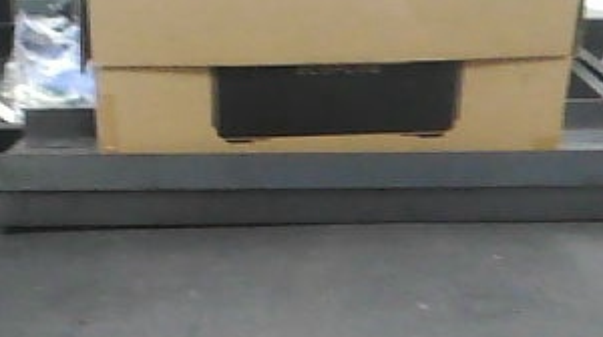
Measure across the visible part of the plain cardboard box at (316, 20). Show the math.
Physical span ≈ 44.3 cm
Endpoints: (90, 22), (576, 18)
Span in pixels = √((576 − 90)² + (22 − 18)²) = 486 px
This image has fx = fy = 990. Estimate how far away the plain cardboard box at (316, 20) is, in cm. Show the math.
Distance from the camera = focal length × physical span / span in pixels = 990 × 44.3 / 486 = 90.2 cm
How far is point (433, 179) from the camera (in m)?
0.935
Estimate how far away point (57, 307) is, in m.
0.823
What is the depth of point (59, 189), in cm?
92.3
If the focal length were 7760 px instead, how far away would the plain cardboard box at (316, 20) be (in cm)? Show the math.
Distance from the camera = focal length × physical span / span in pixels = 7760 × 44.3 / 486 = 707.3 cm
